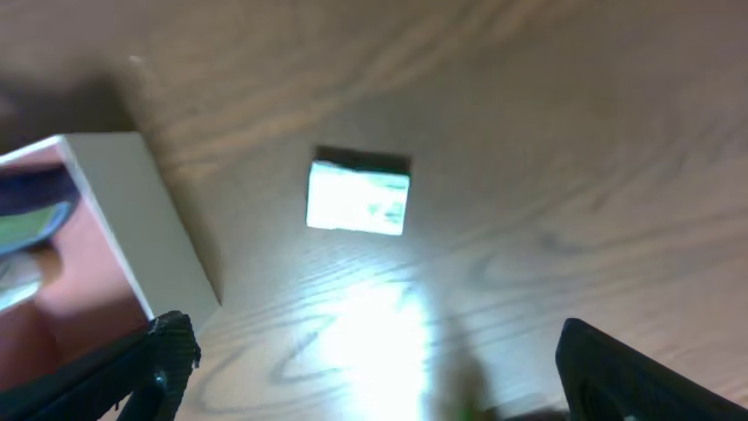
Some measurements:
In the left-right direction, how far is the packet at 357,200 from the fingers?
Left: 13 millimetres
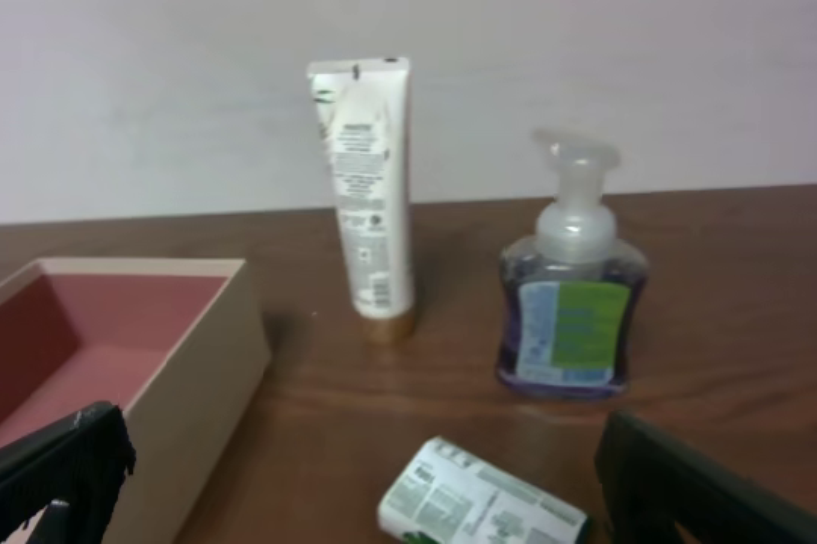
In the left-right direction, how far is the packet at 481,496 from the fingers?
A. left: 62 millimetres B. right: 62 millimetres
B. right: 62 millimetres
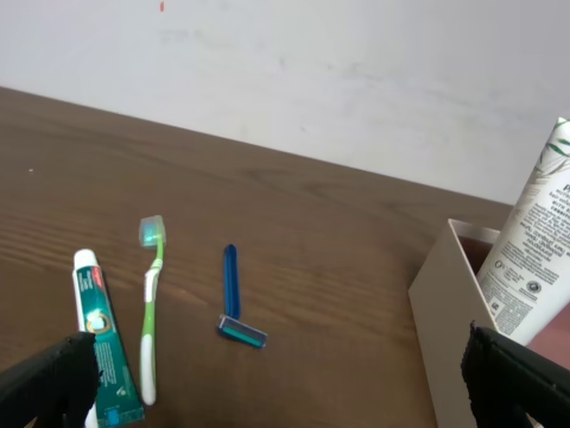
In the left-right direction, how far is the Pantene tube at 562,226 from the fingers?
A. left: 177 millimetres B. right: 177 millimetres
B. right: 177 millimetres
